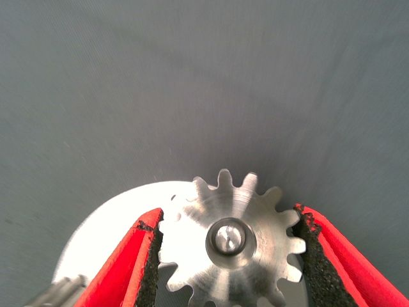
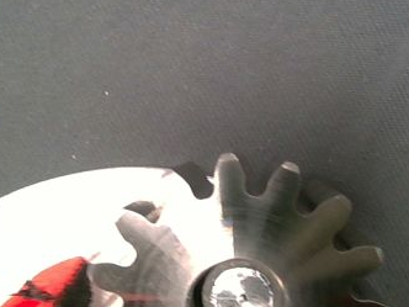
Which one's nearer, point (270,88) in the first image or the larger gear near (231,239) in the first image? The larger gear near (231,239) in the first image, by the look of it.
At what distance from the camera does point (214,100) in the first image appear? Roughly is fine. 6 in from the camera.
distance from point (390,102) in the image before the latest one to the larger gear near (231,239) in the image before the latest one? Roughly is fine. Just about 5 in.
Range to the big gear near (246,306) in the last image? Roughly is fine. 3 in or so.
